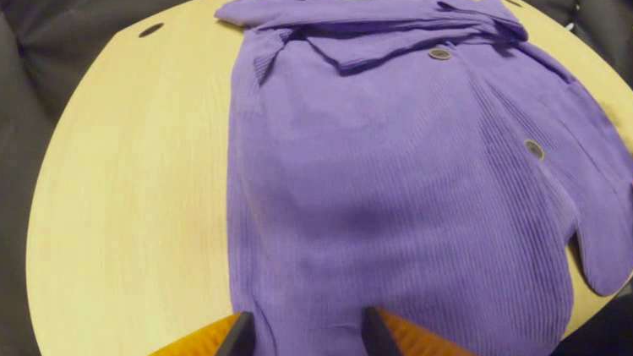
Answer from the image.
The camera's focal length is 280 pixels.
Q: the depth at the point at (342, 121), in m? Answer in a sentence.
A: From the viewpoint of this photo, the point at (342, 121) is 0.194 m away.
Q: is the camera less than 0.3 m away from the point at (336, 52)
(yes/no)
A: yes
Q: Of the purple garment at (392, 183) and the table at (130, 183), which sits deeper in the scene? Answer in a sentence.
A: Of the purple garment at (392, 183) and the table at (130, 183), the camera is farther from the table.
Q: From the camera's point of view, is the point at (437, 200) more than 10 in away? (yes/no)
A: no
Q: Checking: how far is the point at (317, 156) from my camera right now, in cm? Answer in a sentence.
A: The estimated depth of the point at (317, 156) from the camera is 18.2 cm.
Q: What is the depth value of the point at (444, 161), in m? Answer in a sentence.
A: The point at (444, 161) has a depth from the camera of 0.166 m.
